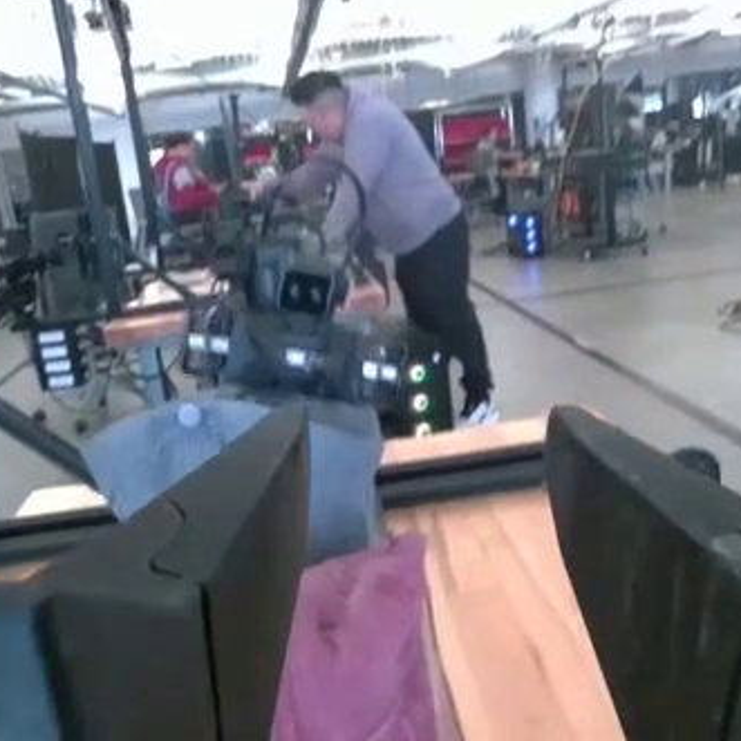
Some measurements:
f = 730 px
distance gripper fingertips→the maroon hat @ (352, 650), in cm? 29.5
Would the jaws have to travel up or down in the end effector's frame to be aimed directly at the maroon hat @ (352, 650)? down
